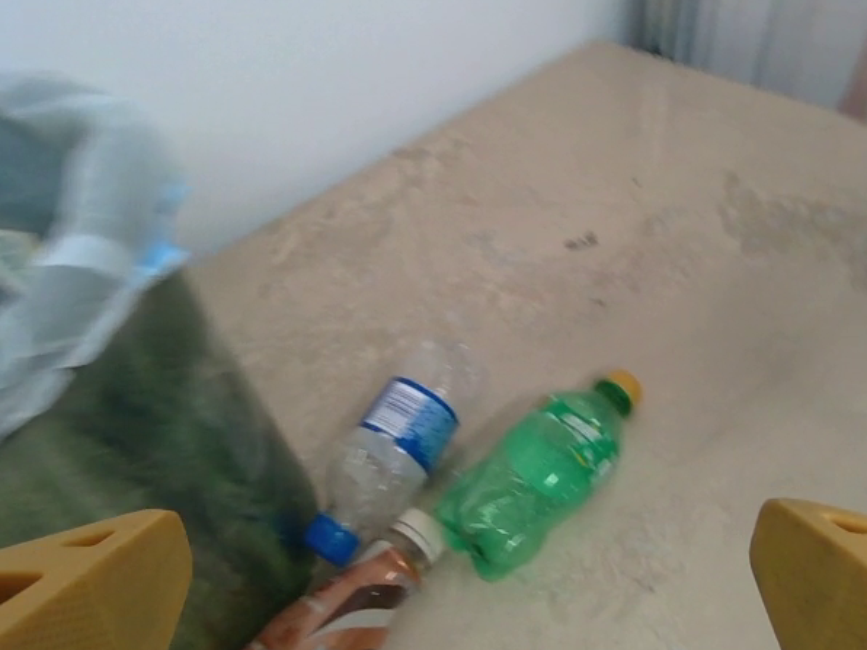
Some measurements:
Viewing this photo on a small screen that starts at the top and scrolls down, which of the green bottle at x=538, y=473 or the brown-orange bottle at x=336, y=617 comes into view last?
The brown-orange bottle.

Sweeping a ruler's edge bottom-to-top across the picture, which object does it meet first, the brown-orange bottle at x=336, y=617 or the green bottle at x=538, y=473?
The brown-orange bottle.

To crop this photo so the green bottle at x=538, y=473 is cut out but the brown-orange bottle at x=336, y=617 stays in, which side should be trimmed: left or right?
Right.

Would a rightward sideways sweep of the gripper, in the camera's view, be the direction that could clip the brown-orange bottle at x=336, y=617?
No.

